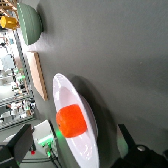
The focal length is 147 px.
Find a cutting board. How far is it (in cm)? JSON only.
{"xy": [37, 74], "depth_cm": 72.4}
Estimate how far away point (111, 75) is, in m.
0.20
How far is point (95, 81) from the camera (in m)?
0.24
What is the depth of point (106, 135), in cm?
25.6
